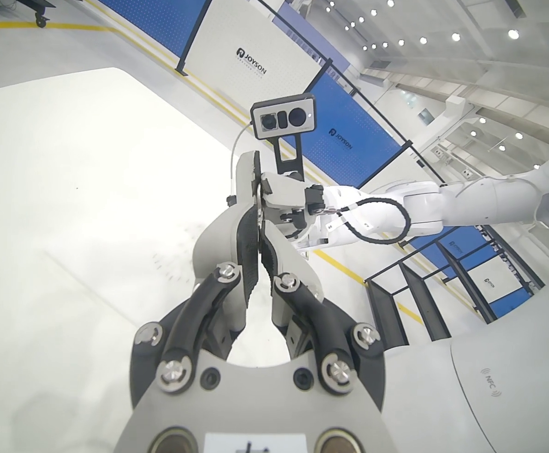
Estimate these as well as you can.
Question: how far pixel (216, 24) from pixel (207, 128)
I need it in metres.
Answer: I'd say 1.24m.

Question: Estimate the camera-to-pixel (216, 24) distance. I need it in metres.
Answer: Around 2.29m.

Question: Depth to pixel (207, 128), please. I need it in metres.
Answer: 2.21m.

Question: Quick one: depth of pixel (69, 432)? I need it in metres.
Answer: It's roughly 0.15m from the lens.

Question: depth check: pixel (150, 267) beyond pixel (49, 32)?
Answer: no

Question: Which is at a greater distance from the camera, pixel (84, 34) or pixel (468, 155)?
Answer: Looks like pixel (468, 155).

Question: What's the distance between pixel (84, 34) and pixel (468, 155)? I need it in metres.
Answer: ~6.95m

